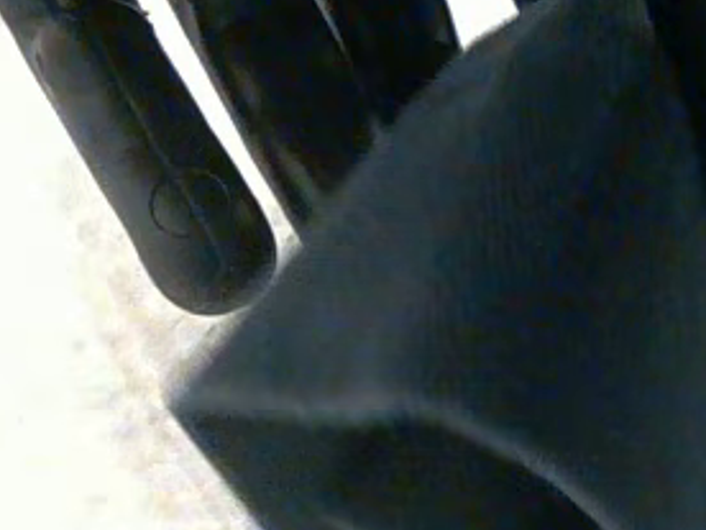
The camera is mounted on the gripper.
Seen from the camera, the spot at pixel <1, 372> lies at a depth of 708 millimeters.
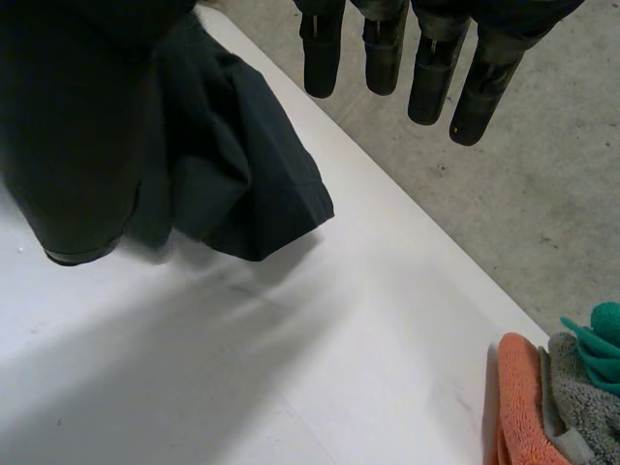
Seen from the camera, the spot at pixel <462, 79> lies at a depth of 632 millimeters.
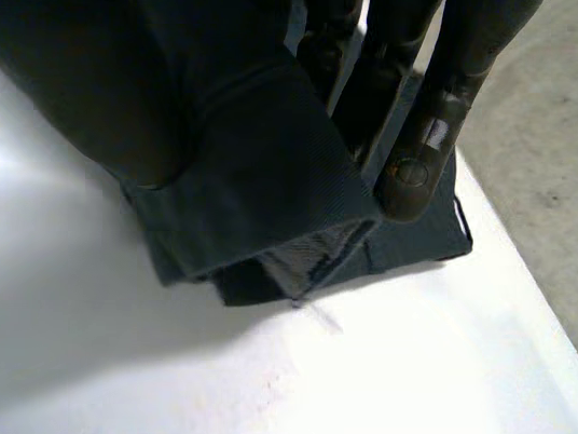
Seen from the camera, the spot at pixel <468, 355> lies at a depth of 353 millimeters.
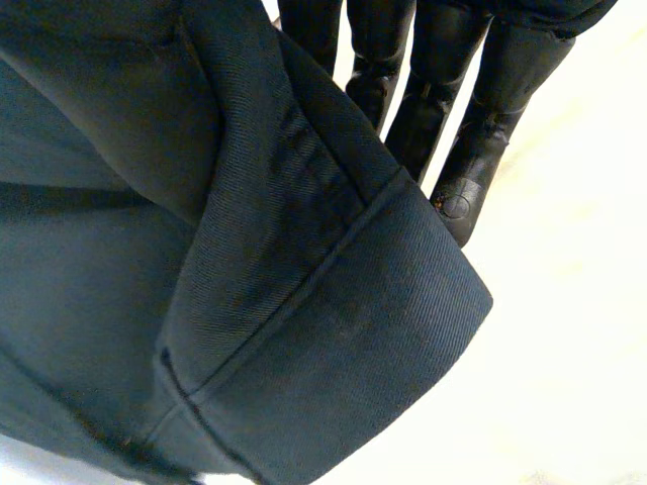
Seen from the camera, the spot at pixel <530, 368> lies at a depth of 570 millimeters.
